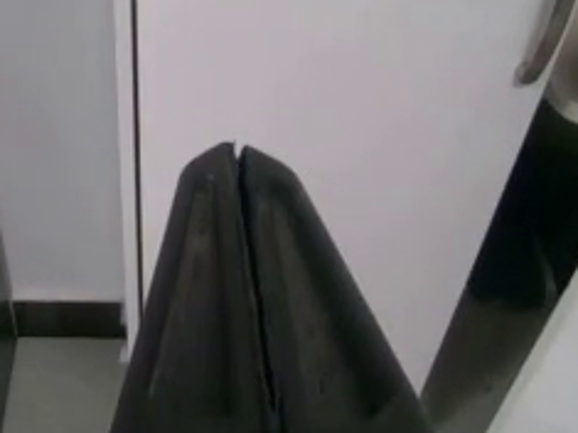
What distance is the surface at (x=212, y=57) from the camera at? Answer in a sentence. The z-distance from the camera to the surface at (x=212, y=57) is 18.0 inches.
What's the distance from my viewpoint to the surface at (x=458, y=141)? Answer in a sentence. The z-distance from the camera to the surface at (x=458, y=141) is 20.7 inches.
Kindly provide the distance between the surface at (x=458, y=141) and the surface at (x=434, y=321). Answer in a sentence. Between the surface at (x=458, y=141) and the surface at (x=434, y=321), the distance is 7.2 inches.
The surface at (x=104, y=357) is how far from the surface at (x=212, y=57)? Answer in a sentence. Measured point to point, the surface at (x=212, y=57) and the surface at (x=104, y=357) are 25.8 inches apart.
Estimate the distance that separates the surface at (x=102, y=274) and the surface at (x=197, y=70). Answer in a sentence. The distance of the surface at (x=102, y=274) from the surface at (x=197, y=70) is about 21.9 inches.
